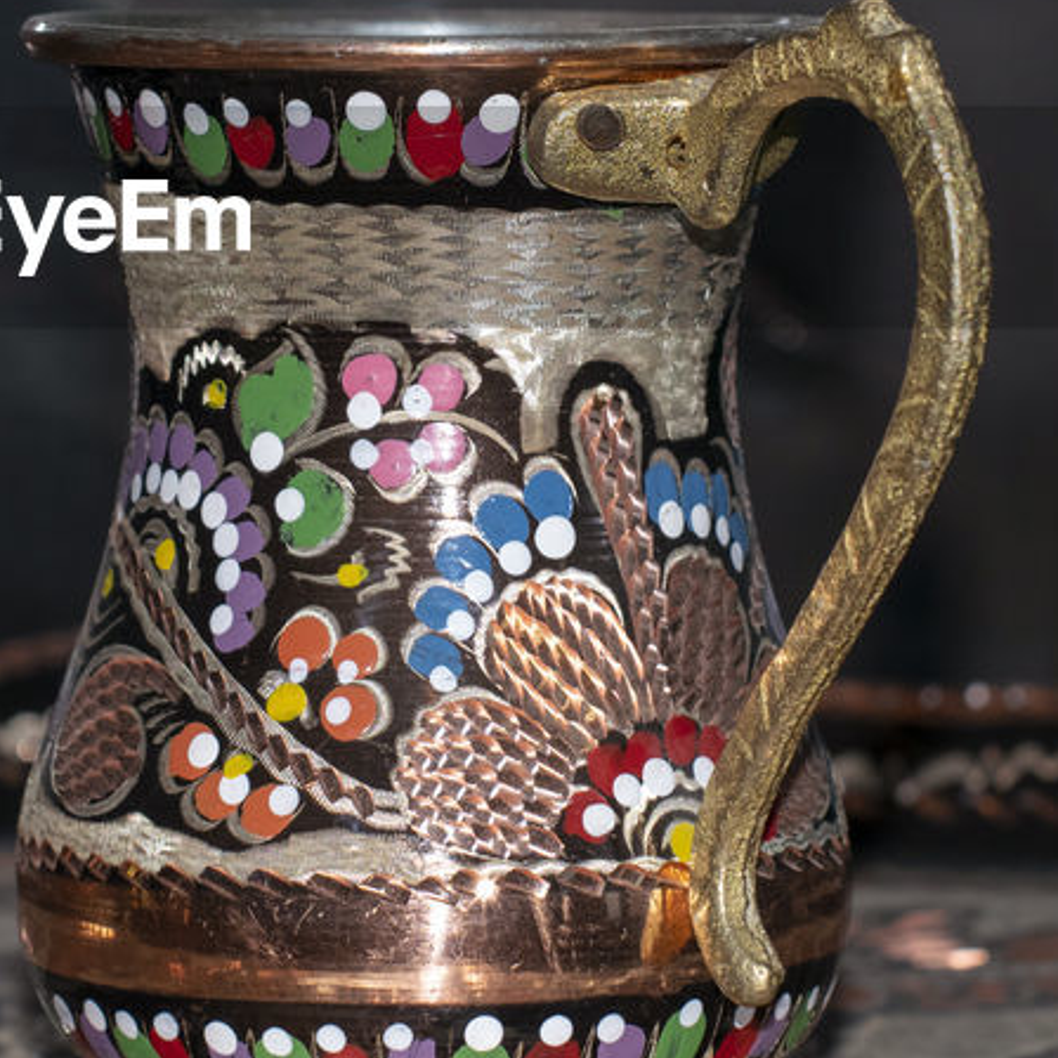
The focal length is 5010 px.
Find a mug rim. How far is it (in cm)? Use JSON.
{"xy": [397, 34], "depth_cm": 50.4}
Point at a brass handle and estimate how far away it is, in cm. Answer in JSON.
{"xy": [915, 454], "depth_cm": 49.1}
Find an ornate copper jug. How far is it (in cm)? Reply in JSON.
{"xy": [466, 608], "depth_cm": 51.0}
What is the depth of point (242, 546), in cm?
51.8
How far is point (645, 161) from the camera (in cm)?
50.5
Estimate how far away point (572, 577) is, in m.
0.51
